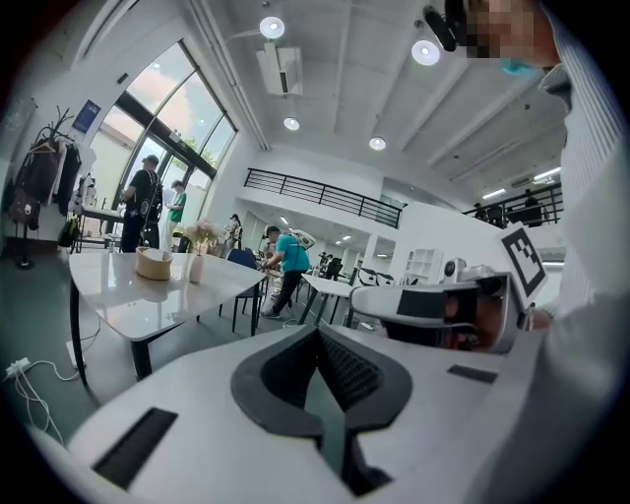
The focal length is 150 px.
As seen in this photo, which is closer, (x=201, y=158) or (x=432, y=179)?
(x=201, y=158)

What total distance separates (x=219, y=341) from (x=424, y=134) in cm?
807.2

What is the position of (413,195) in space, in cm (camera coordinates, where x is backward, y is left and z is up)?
(-649.6, -504.8, 278.3)

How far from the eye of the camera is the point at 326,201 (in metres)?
5.469

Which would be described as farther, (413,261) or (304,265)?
(413,261)

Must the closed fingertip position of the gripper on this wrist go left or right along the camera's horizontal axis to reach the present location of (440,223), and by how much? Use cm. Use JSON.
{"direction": "right", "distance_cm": 326.7}

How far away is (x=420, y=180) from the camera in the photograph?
17.868ft

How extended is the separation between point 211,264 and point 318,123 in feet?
21.788

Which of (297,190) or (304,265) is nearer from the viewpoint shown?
(304,265)

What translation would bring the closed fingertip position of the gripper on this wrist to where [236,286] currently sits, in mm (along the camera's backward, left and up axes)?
(-645, 436, -150)

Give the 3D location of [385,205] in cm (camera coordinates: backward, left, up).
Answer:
(-541.1, -279.2, 177.0)

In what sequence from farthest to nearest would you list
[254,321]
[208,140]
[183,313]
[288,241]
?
[208,140] → [288,241] → [254,321] → [183,313]

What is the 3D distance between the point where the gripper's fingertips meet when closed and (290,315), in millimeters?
2436

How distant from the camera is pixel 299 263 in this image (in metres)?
2.222

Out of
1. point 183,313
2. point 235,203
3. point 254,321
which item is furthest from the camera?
point 235,203

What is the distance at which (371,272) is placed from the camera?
168.14 inches

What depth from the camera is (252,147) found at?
16.736 feet

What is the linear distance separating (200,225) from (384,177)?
6.942 metres

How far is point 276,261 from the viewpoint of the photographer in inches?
84.58

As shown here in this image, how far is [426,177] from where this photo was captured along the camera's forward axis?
543.2 centimetres

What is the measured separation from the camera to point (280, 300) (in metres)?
2.119

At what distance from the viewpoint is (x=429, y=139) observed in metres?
4.208

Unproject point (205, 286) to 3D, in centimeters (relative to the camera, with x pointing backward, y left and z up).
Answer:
(-60.0, 51.4, -17.4)

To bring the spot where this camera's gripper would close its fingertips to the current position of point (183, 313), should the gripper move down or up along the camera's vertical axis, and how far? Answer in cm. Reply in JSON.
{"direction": "down", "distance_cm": 14.5}

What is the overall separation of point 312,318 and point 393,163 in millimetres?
6670

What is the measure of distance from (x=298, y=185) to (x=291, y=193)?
1.362ft

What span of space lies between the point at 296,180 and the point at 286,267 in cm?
443.5
